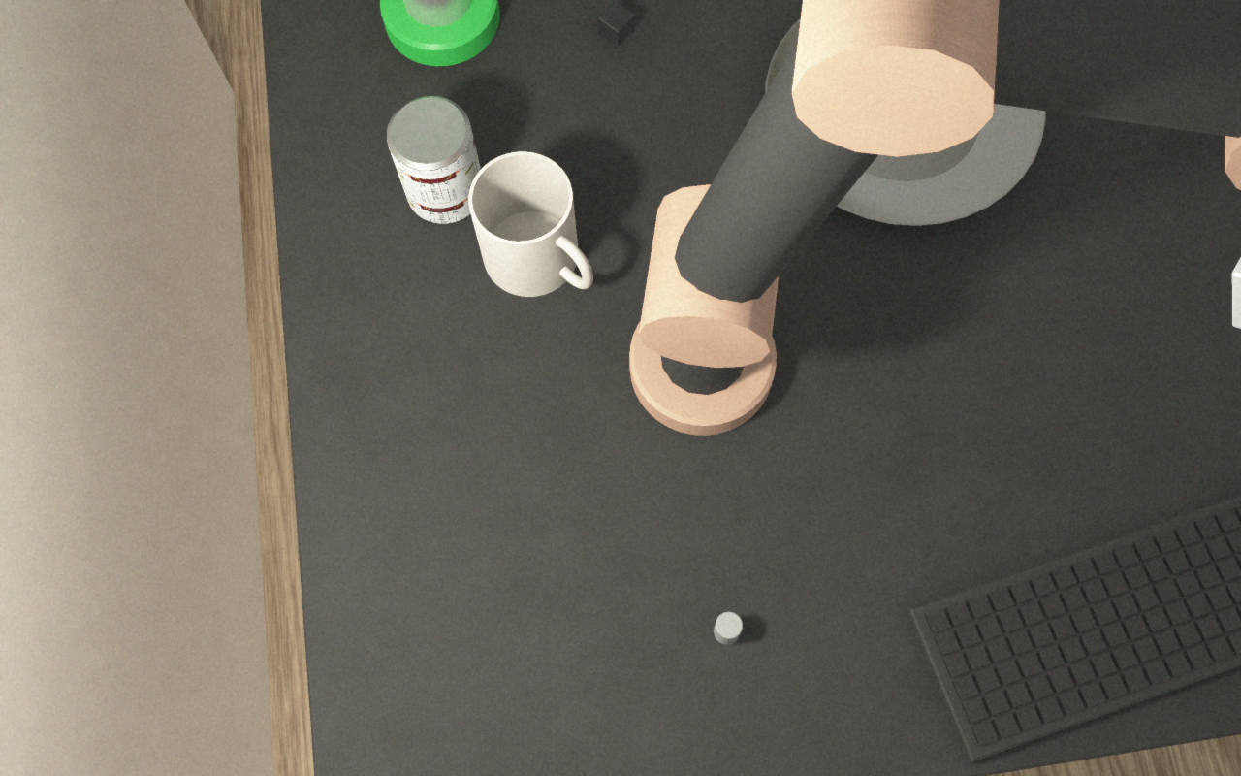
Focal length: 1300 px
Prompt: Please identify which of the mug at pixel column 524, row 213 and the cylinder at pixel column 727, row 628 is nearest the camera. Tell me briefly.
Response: The cylinder is closer.

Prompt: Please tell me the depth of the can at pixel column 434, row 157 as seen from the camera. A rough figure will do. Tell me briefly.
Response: 1.12 metres, roughly.

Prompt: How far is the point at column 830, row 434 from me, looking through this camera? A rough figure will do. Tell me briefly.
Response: It's roughly 1.15 metres from the lens.

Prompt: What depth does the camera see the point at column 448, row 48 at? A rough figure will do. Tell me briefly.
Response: Close to 1.25 metres.

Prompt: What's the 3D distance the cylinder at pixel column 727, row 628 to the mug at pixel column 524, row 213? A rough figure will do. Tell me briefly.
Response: My estimate is 0.43 metres.

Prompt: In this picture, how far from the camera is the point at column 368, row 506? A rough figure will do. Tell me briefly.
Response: About 1.13 metres.

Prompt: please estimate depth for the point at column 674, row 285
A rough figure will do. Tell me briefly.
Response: The point at column 674, row 285 sits about 0.94 metres away.

